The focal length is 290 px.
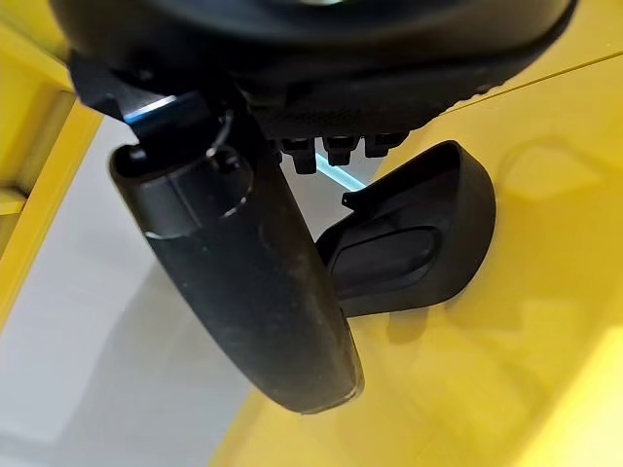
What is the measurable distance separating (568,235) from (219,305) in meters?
0.207

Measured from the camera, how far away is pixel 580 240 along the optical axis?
16.8 centimetres

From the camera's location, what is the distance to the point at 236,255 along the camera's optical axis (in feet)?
0.204

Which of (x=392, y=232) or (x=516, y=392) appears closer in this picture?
(x=516, y=392)

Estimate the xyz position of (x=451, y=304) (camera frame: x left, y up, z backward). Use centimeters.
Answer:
(-10.8, -4.8, -22.5)

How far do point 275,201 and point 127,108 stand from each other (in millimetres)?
33

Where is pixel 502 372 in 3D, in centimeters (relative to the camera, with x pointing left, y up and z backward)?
(-11.1, -7.5, -16.9)

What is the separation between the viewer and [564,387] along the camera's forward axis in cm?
14.1

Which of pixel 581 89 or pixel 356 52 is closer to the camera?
pixel 356 52

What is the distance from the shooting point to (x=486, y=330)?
19.1cm

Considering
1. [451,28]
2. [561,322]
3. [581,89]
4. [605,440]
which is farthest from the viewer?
[581,89]

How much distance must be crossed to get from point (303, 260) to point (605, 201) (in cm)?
19.7

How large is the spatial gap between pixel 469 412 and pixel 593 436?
0.059 metres

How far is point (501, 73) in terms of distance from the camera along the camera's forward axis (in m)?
0.053

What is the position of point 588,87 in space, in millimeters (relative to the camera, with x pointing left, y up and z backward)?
(-208, 116, -215)

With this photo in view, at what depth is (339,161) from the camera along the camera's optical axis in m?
0.130

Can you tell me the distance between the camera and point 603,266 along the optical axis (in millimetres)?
152

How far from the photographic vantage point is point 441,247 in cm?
22.2

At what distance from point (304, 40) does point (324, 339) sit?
73 millimetres

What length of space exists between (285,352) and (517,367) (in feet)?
0.502

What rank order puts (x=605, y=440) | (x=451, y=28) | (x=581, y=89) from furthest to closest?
(x=581, y=89) → (x=605, y=440) → (x=451, y=28)

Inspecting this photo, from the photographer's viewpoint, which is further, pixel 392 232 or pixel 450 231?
pixel 392 232

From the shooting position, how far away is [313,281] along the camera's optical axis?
0.263 ft
